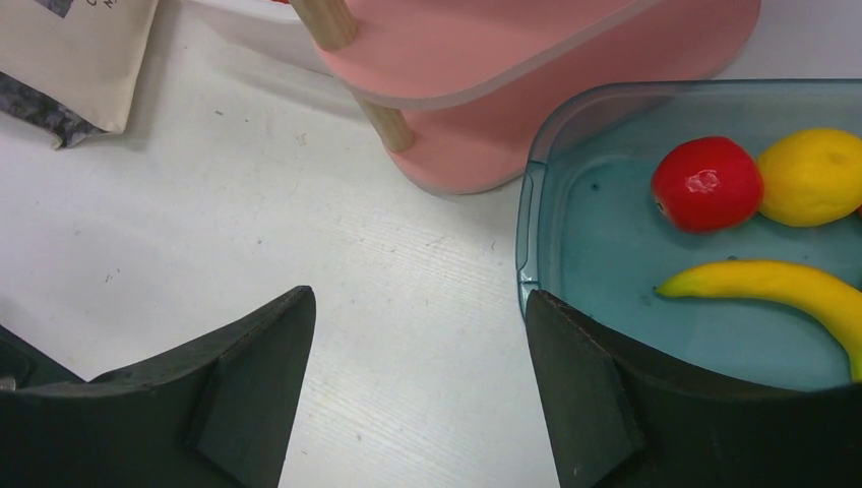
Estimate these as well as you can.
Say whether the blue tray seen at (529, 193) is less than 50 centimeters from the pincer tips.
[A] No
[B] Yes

[B]

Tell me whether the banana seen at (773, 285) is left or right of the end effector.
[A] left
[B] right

[B]

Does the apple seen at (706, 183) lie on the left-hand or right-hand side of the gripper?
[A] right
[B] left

[A]

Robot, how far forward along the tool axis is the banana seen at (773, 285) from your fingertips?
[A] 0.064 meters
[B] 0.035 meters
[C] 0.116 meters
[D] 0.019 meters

[C]

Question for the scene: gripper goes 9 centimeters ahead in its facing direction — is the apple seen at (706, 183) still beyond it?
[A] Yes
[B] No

[A]

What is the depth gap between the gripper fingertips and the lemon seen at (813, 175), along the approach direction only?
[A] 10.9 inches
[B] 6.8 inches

[B]

